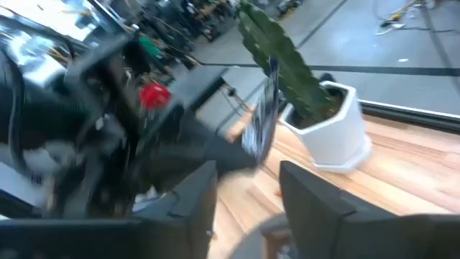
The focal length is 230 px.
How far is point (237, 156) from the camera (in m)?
0.17
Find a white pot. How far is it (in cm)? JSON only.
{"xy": [336, 140], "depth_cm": 41.7}
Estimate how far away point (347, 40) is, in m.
2.44
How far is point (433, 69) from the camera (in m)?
1.53
